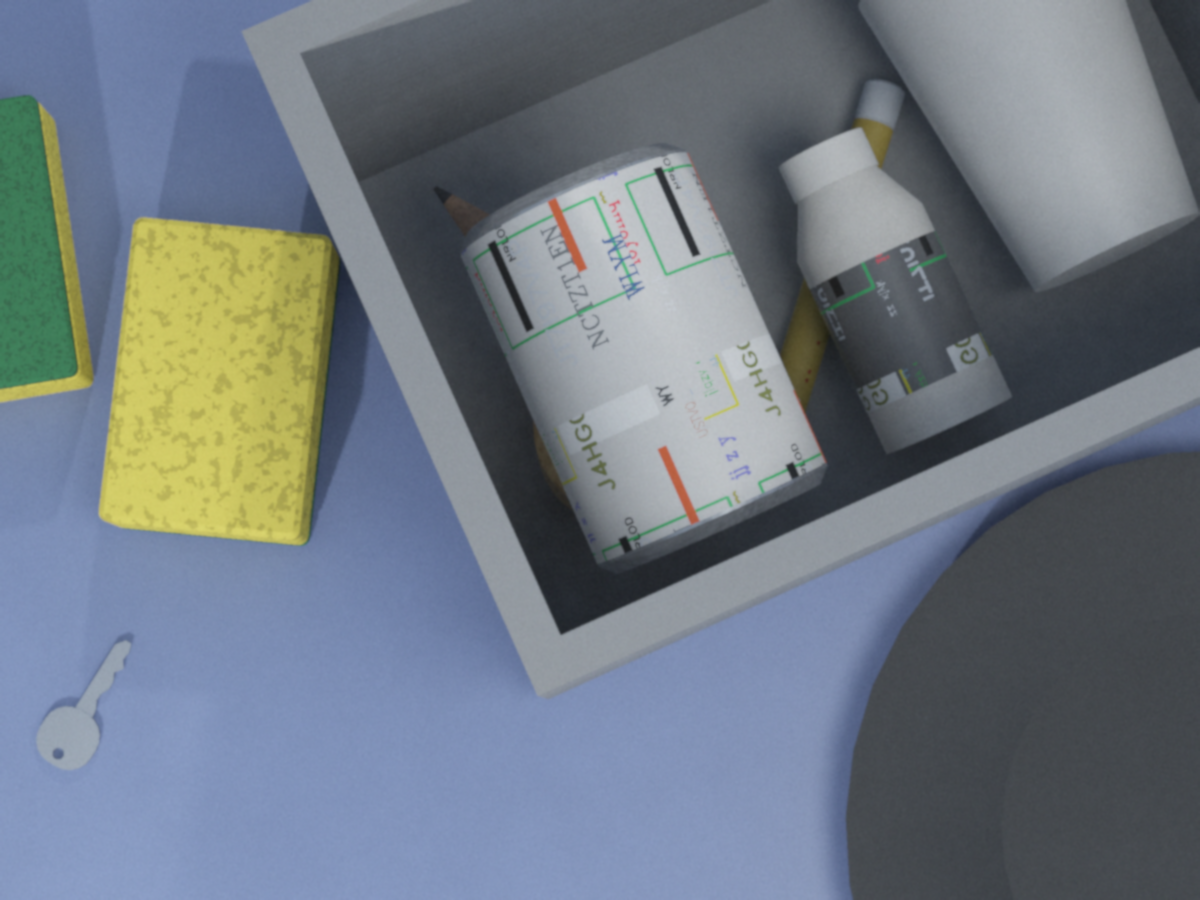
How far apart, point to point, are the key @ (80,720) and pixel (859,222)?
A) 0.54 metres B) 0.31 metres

B) 0.31 metres

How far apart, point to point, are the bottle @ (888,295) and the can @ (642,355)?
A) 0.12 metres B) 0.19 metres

A) 0.12 metres

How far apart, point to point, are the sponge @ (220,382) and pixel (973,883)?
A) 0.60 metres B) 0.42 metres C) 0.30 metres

C) 0.30 metres

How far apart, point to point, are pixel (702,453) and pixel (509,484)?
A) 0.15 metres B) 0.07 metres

A) 0.15 metres

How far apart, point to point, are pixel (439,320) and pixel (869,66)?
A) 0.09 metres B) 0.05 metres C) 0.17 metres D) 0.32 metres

C) 0.17 metres

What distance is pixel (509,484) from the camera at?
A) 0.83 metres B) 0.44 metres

A) 0.83 metres

